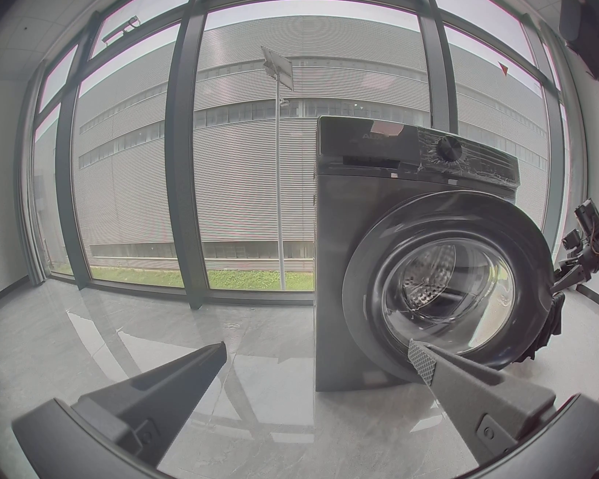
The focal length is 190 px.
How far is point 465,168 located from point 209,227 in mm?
1208

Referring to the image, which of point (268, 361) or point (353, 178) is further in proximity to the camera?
point (268, 361)

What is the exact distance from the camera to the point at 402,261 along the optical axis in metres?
0.387

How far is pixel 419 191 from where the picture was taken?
1.179 feet

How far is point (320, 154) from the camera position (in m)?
0.352

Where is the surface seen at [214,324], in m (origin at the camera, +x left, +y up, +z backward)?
(0.479, -0.465, -0.948)

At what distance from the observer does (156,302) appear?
44.52 inches

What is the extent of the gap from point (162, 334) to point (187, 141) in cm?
107.5

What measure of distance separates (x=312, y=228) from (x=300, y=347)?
628 mm

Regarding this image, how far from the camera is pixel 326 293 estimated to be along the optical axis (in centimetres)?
43.7

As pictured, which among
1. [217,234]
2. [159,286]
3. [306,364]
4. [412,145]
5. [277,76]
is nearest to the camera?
[412,145]

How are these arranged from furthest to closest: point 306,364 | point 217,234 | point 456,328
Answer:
point 217,234 > point 306,364 > point 456,328

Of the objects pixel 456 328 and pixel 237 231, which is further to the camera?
pixel 237 231

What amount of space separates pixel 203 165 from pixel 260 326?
96.2 centimetres

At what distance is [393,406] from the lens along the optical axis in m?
0.465

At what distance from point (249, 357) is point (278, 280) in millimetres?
518

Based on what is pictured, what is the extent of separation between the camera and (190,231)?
3.421ft

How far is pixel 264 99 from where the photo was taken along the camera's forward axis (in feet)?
2.947

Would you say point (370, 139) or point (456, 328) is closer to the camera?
point (370, 139)

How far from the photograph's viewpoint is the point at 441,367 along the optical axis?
57 millimetres

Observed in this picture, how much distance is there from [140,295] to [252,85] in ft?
5.364

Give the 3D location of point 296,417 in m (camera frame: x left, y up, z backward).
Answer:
(0.019, -0.580, -0.470)

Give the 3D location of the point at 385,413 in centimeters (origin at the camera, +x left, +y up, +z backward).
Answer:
(-27.9, -58.1, -44.7)
